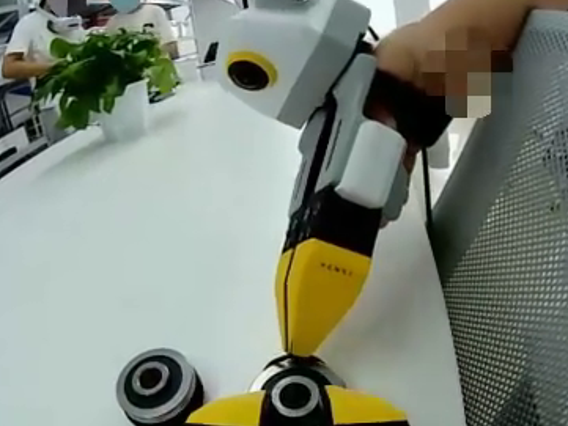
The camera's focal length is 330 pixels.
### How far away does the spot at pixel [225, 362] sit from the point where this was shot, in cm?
Roughly 16.2 centimetres.

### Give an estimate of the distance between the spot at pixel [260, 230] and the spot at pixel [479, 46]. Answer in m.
About 0.214 metres, straight-line.

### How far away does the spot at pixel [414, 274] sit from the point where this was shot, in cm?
The spot at pixel [414, 274] sits about 19.8 centimetres away.

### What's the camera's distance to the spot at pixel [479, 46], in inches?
6.4 inches, roughly.

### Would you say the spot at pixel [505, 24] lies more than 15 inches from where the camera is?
Nope.

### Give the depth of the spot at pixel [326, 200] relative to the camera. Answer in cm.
I'd estimate 12.6 centimetres.

